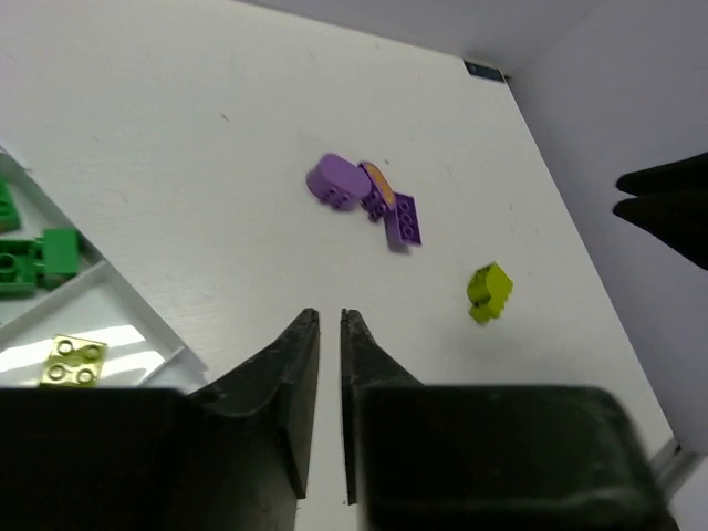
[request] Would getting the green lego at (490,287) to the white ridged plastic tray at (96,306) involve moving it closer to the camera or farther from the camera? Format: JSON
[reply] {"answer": "closer"}
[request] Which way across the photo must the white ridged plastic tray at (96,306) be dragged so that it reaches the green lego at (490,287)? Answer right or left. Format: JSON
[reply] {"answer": "right"}
